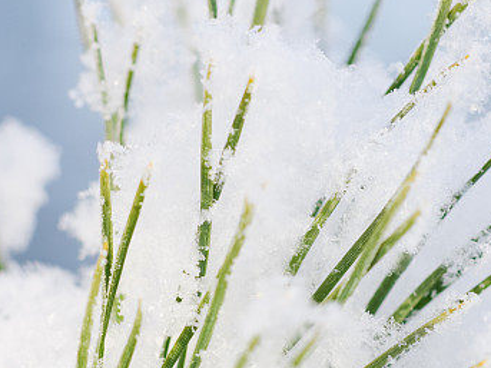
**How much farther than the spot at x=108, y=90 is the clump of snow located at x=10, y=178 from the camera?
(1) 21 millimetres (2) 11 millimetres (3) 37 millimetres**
3

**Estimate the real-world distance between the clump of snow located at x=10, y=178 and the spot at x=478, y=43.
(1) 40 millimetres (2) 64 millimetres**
2

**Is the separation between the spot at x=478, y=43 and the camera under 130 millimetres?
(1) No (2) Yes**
2

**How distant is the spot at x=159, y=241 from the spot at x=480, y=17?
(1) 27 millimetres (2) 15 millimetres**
1

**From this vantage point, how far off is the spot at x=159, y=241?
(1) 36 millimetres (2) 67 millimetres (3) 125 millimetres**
2

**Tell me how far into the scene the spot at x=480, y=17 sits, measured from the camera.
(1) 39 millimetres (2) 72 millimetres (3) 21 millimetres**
2

